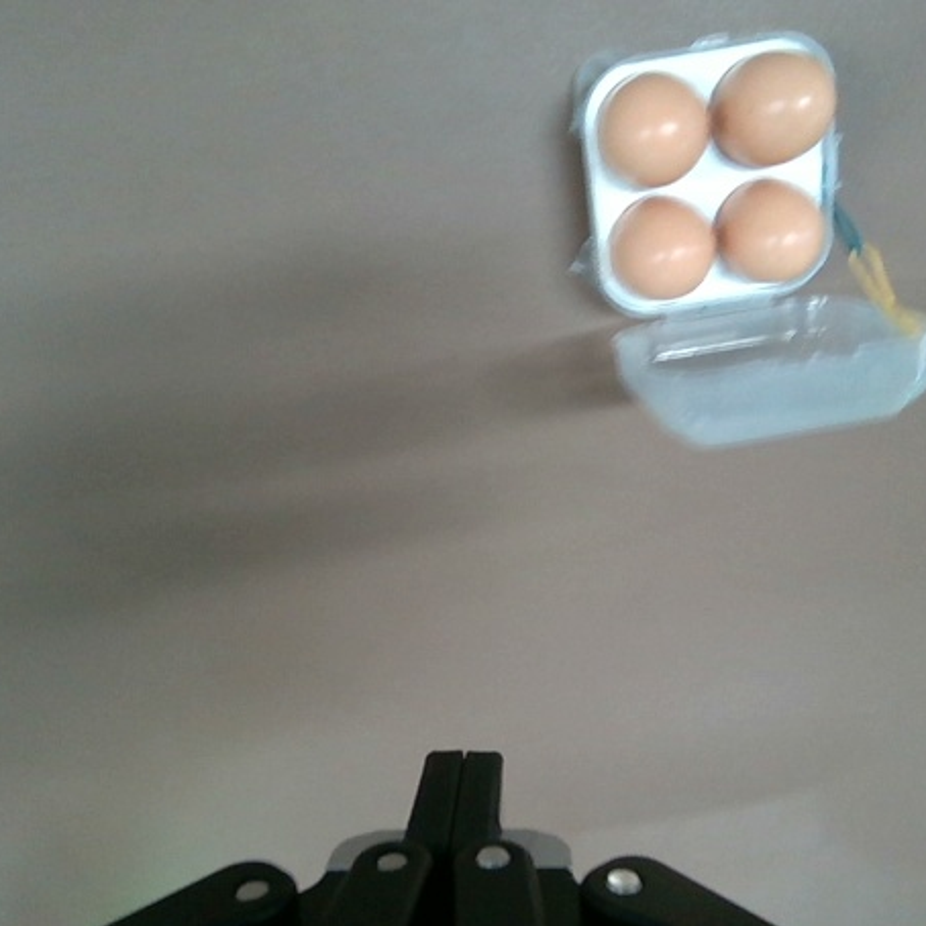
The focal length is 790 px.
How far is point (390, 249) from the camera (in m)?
0.355
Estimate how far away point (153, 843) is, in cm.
50.0
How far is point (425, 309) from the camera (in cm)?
36.8
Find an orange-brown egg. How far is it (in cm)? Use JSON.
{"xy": [767, 223], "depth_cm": 31.1}
